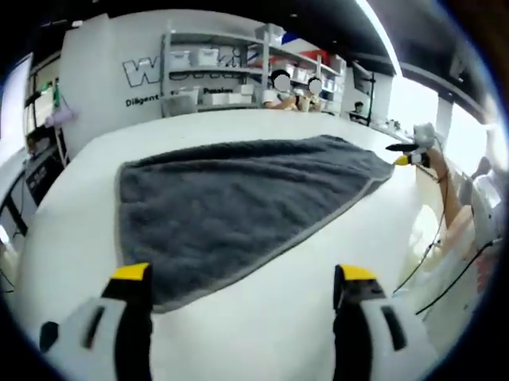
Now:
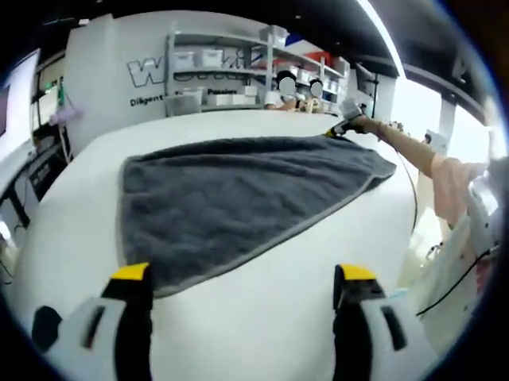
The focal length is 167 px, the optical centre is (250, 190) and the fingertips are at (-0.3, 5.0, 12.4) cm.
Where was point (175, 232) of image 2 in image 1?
[175, 244]
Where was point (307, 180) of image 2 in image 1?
[306, 186]
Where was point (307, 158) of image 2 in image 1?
[306, 162]
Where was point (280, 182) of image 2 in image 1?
[279, 189]
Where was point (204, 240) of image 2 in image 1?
[205, 254]
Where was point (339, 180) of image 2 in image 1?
[339, 185]
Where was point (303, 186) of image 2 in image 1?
[302, 193]
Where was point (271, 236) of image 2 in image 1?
[272, 248]
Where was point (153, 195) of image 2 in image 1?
[150, 205]
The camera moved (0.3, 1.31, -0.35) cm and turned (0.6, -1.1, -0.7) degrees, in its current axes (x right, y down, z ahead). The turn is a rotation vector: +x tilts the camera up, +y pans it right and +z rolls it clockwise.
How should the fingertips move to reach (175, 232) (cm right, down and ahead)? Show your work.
In image 1: (175, 244)
Lens distortion: too large to triangulate
Depth by eye ~ 15.3 cm
Right of the camera ~ -7.5 cm
Down from the camera ~ 4.2 cm
From the fingertips = (right, down, depth) - fingertips = (-7.5, 4.2, 15.3) - (-0.3, 5.0, 12.4) = (-7.2, -0.8, 2.9) cm
Would closing now pinch that exact spot? no
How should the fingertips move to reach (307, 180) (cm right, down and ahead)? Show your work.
In image 1: (306, 186)
Lens distortion: small
With the camera's turn undone = (306, 186) rotated by (-0.6, 1.1, 0.7) degrees = (310, 188)
Disparity in y = 188 - 180 = 8 px, too small to triangulate
Depth by eye ~ 25.9 cm
Right of the camera ~ 9.2 cm
Down from the camera ~ -1.7 cm
From the fingertips = (right, down, depth) - fingertips = (9.2, -1.7, 25.9) - (-0.3, 5.0, 12.4) = (9.5, -6.7, 13.5) cm
Would closing now pinch that exact spot? no
